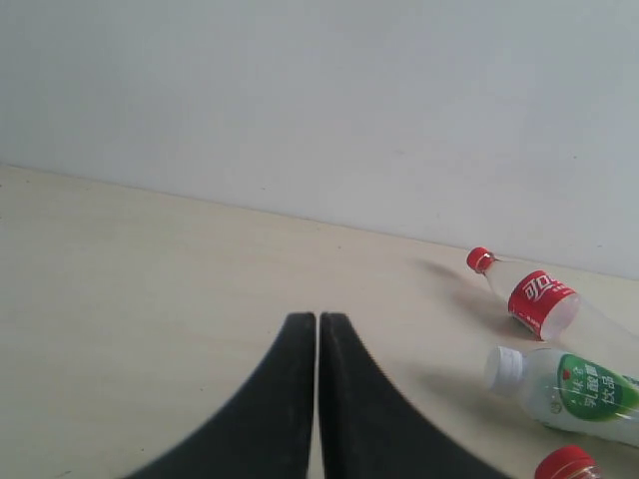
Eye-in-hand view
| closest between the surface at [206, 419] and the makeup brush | not visible |
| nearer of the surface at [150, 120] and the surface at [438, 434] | the surface at [438, 434] |
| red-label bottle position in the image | [539, 300] |
